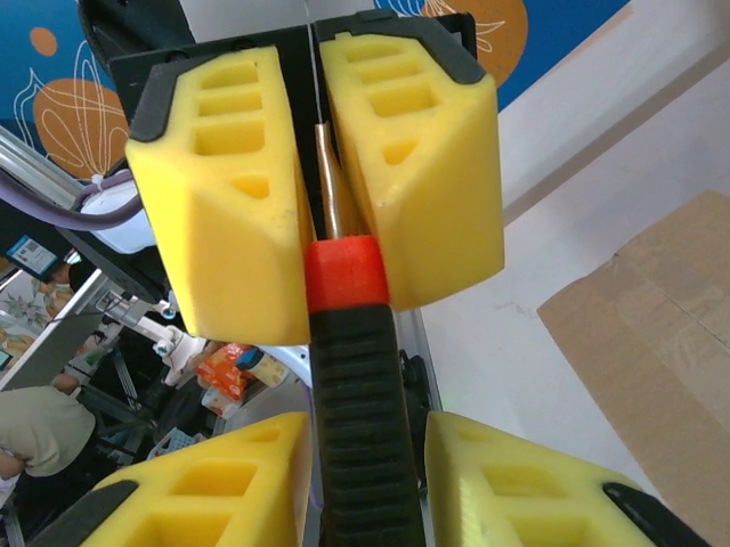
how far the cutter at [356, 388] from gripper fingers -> About 3.2 cm
